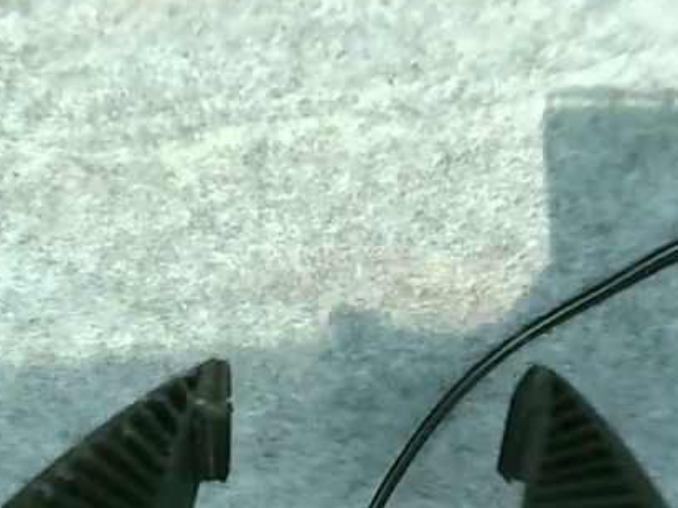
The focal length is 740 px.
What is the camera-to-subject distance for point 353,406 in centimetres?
19.3

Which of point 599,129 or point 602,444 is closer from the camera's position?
point 602,444

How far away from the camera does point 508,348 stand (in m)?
0.184

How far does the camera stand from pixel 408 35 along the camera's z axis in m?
0.146

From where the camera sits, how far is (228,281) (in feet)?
0.565

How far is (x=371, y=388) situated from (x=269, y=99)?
0.261ft

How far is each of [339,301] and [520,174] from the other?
0.050 meters

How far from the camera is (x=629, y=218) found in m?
0.170

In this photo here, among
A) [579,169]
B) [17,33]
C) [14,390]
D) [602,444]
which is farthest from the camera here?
[14,390]

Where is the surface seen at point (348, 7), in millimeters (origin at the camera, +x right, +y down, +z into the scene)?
(2, -47, 143)

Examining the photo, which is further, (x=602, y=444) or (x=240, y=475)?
(x=240, y=475)

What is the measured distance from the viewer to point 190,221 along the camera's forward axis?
0.538 feet

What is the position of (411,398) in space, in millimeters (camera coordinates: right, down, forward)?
(18, 37, 192)

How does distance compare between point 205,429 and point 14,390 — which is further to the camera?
point 14,390

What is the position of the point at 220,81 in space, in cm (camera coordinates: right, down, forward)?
(-2.4, -3.5, 14.9)

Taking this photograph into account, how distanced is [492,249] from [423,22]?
2.15 inches

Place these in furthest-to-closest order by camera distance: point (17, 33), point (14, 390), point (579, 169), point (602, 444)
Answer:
point (14, 390), point (579, 169), point (17, 33), point (602, 444)

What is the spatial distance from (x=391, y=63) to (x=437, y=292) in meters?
0.056

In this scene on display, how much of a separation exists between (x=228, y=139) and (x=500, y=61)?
0.188 feet

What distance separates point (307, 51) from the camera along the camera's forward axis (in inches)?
5.79

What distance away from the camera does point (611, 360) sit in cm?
18.9

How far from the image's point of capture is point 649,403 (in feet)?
0.643

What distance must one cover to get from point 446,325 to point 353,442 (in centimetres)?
4.3
